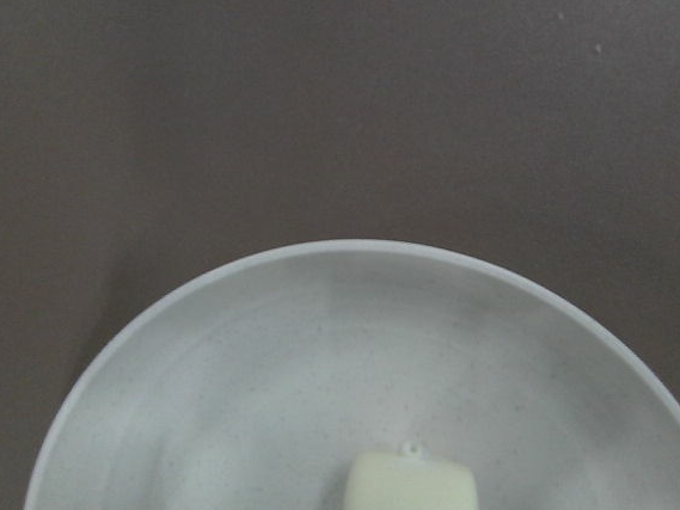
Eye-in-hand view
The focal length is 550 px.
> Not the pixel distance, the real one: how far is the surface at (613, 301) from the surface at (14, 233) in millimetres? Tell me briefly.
approx 195 millimeters
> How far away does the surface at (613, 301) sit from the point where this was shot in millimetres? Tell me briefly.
The surface at (613, 301) sits about 161 millimeters away.
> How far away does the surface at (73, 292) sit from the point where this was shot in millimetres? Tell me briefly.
It's about 189 millimeters away.
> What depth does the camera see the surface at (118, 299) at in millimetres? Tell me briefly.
That's 186 millimeters.
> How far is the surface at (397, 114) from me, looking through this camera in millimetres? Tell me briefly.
168 millimeters or so.
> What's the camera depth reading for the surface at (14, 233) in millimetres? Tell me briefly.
Somewhere near 191 millimeters.
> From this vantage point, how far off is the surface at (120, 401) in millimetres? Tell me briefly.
I'd estimate 171 millimeters.
